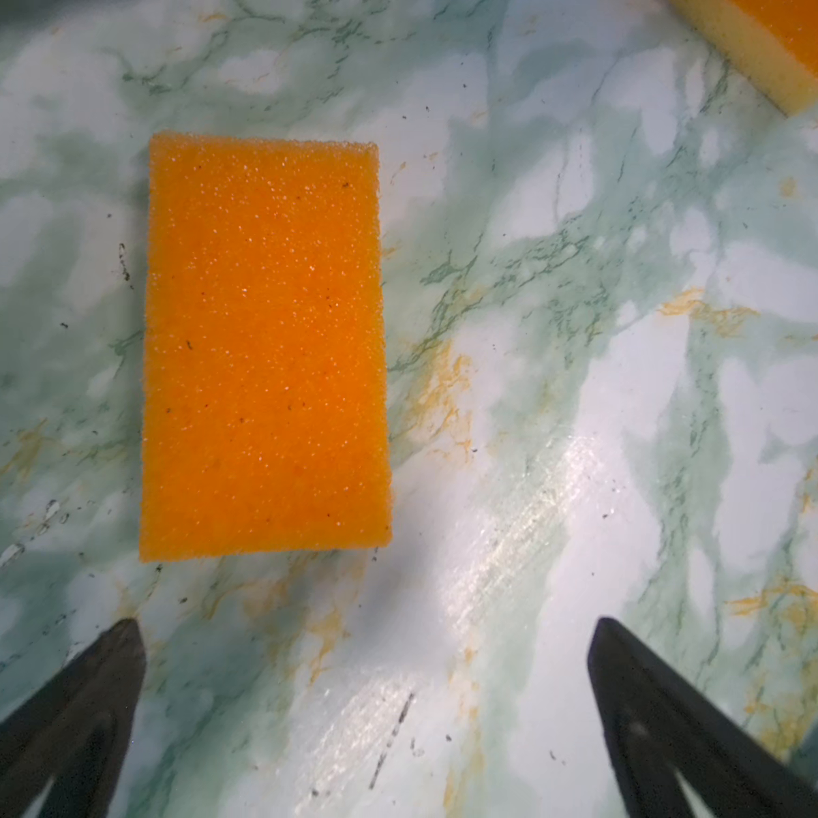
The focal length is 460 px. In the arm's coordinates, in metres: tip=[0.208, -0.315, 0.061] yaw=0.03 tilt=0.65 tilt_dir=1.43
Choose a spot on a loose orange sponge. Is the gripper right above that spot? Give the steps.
Loose orange sponge: at (266, 346)
Where the gripper would land: (338, 582)
Gap right in the image ≈ -0.023 m
Gap up in the image ≈ 0.066 m
Image right, in the arm's axes = (cos(yaw), sin(yaw)) = (cos(0.03), sin(0.03)) = (1.000, 0.030)
Image up, in the arm's axes = (-sin(yaw), cos(yaw)) = (-0.030, 1.000)
Move = gap right × image right + gap up × image up = -0.023 × (1.000, 0.030) + 0.066 × (-0.030, 1.000) = (-0.025, 0.065) m
New position = tip + move = (0.208, -0.315) + (-0.025, 0.065) = (0.183, -0.250) m
Distance to move = √((-0.025)² + 0.065²) = 0.070 m
Lined up (within 0.02 m)? 0.070 ≥ 0.02, so no
